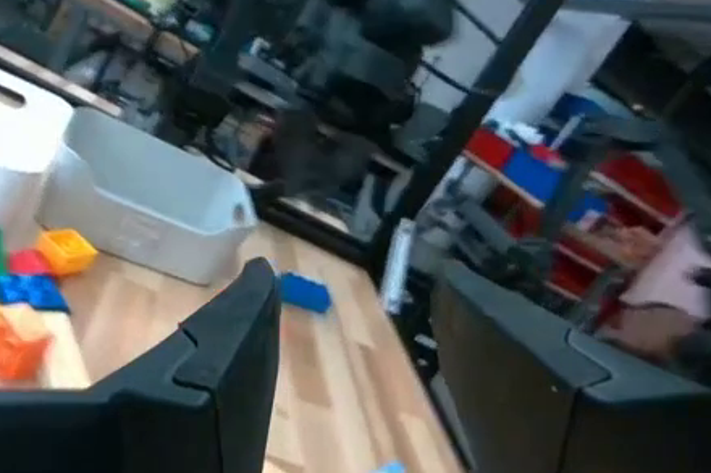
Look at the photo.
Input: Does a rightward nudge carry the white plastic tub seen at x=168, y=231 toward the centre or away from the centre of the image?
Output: toward the centre
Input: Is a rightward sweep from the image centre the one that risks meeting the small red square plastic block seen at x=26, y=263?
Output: no
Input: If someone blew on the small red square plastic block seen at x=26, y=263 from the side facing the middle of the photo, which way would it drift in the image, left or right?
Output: left
